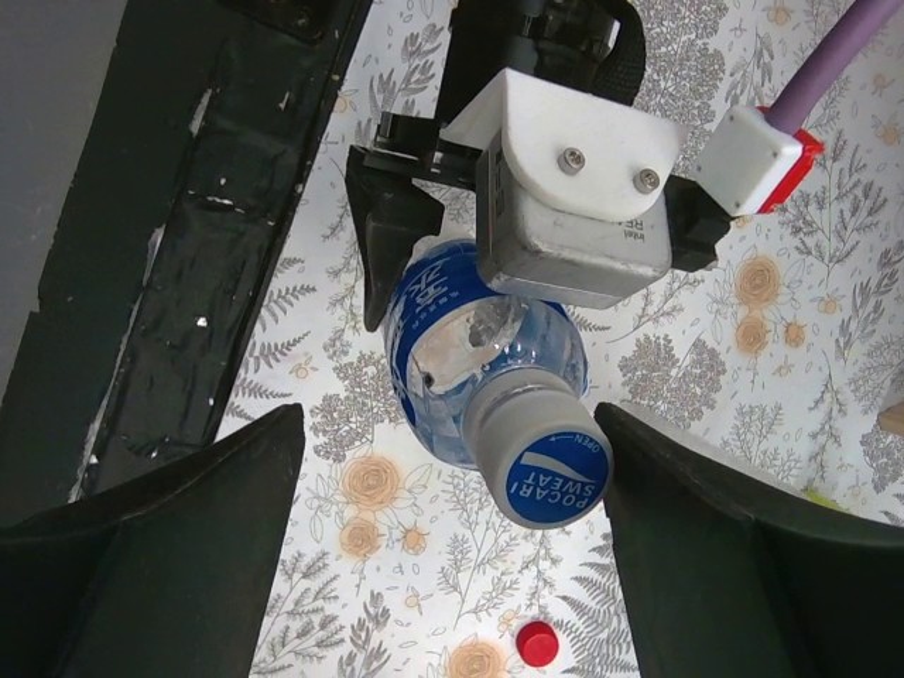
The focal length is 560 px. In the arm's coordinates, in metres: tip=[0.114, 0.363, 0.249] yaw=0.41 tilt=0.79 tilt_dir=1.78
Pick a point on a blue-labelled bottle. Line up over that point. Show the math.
Blue-labelled bottle: at (488, 366)
Going straight down, the gripper lands at: (447, 416)
Offset right in the image ≈ 0.011 m
Offset up in the image ≈ 0.014 m
Image right, in the arm's axes = (cos(yaw), sin(yaw)) = (cos(0.41), sin(0.41)) = (0.917, 0.399)
Image up, in the arm's axes = (-sin(yaw), cos(yaw)) = (-0.399, 0.917)
Move = offset right · image right + offset up · image up = 0.011 · (0.917, 0.399) + 0.014 · (-0.399, 0.917) = (0.005, 0.017) m
New position = tip + move = (0.114, 0.363) + (0.005, 0.017) = (0.119, 0.380) m
Length of the move = √(0.005² + 0.017²) = 0.018 m
Lined up to begin with (within 0.02 m)? 0.018 < 0.02, so yes
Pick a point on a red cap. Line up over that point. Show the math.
Red cap: at (538, 643)
Going straight down, the gripper lands at: (447, 416)
Offset right in the image ≈ 0.115 m
Offset up in the image ≈ -0.233 m
Image right, in the arm's axes = (cos(yaw), sin(yaw)) = (cos(0.41), sin(0.41)) = (0.917, 0.399)
Image up, in the arm's axes = (-sin(yaw), cos(yaw)) = (-0.399, 0.917)
Move = offset right · image right + offset up · image up = 0.115 · (0.917, 0.399) + (-0.233) · (-0.399, 0.917) = (0.198, -0.168) m
New position = tip + move = (0.114, 0.363) + (0.198, -0.168) = (0.312, 0.195) m
Length of the move = √(0.198² + (-0.168)²) = 0.260 m
Lined up to begin with (within 0.02 m)? 0.260 ≥ 0.02, so no
